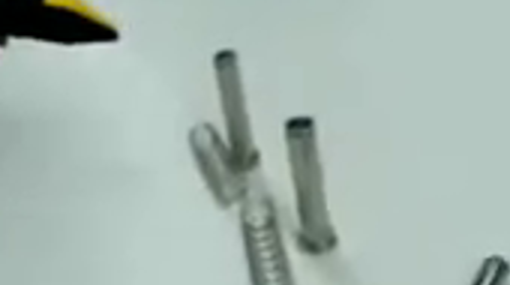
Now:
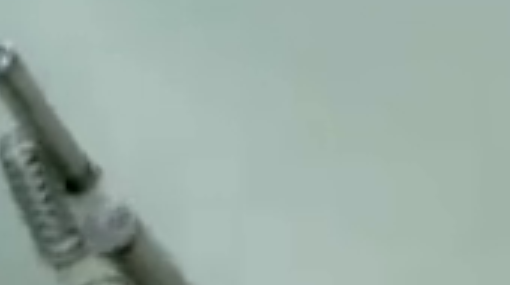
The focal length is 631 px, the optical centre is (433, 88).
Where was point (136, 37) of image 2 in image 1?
[295, 93]
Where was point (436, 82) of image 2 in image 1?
[499, 135]
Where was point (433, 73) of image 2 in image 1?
[498, 130]
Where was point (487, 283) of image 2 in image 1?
out of view
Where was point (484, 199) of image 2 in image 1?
out of view
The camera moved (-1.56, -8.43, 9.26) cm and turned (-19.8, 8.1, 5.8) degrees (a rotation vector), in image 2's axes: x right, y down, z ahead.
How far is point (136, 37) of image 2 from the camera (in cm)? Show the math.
Match in image 1: (295, 93)
Lens distortion: too large to triangulate
Depth ≈ 22.7 cm
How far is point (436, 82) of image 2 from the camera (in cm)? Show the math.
Match in image 1: (499, 135)
Lens distortion: small
Without the rotation = (499, 135) rotated by (19.8, -8.1, -5.8) degrees = (403, -90)
Parallax in y = -90 − 82 = -172 px
Pixels from centre = -90 − 88 = -178 px
Depth = (focal length × move down − pixels from centre × move ahead) / parallax = (631 × (-8.43) − (-178) × 9.26) / (-172) = (-5319.33 − (-1648.28)) / (-172) = -3671.05 / (-172) = 21.3 cm
